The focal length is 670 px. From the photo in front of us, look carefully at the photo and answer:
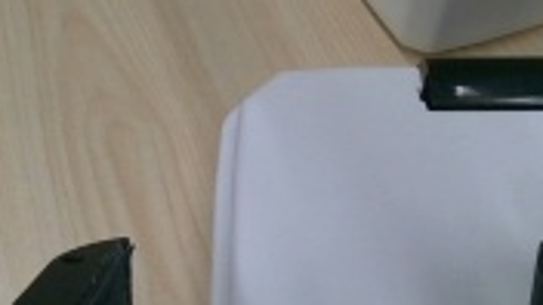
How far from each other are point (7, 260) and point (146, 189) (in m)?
0.044

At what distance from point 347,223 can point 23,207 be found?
0.318 ft

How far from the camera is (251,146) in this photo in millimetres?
176

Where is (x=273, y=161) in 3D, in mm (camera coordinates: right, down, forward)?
(0, 3, 172)

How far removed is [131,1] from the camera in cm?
24.3

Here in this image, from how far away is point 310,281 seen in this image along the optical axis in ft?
0.503

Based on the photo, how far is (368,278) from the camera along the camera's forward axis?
154 millimetres

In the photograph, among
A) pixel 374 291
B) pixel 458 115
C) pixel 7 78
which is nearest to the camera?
pixel 374 291

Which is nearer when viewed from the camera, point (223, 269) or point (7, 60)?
point (223, 269)

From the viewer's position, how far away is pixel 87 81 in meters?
0.222

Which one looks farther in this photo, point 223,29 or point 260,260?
point 223,29

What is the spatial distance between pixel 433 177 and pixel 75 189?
103mm

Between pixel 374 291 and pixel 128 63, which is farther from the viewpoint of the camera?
pixel 128 63

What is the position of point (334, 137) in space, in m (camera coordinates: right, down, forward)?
(0.016, -0.004, 0.177)

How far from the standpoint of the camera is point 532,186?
16.8 cm

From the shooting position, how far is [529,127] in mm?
178

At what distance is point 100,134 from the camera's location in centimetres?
21.1

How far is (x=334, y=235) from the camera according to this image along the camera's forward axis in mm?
160

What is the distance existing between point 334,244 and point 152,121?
3.24 inches

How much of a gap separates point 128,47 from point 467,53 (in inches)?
4.48

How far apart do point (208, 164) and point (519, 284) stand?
0.096 meters

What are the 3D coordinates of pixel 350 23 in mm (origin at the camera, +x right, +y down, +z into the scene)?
(27, -44, 239)

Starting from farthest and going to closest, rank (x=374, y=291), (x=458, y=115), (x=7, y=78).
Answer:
(x=7, y=78) > (x=458, y=115) > (x=374, y=291)
